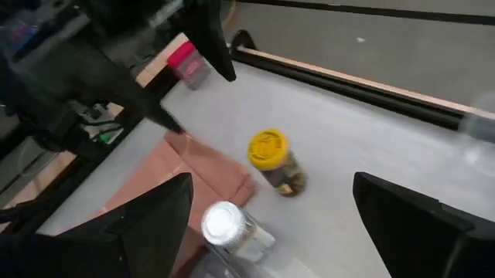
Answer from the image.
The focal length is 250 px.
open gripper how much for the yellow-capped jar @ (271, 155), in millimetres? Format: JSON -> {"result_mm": 42}
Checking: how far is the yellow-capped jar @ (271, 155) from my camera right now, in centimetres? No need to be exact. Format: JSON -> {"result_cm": 28}
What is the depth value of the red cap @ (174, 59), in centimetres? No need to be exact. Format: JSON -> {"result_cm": 54}
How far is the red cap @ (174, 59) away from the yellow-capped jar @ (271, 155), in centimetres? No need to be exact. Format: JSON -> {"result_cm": 37}
